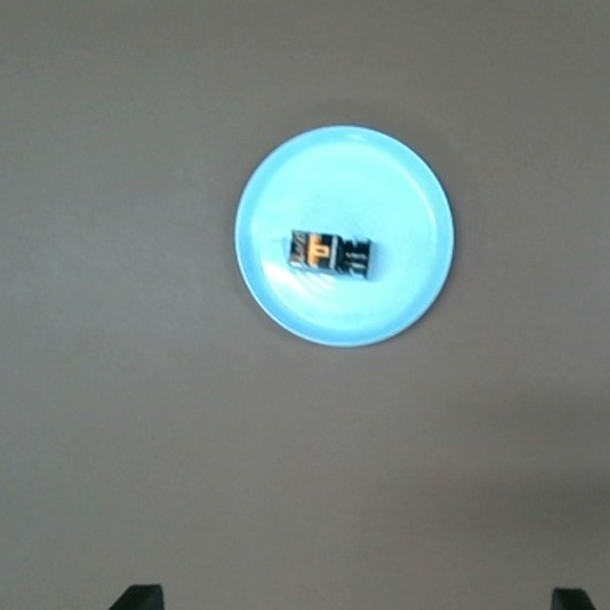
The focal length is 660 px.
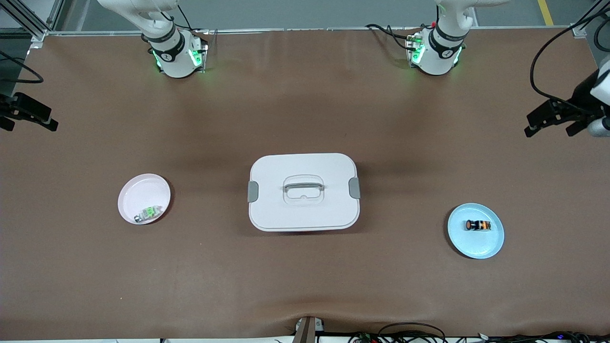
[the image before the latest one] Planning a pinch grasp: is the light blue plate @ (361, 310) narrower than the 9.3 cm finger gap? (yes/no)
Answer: No
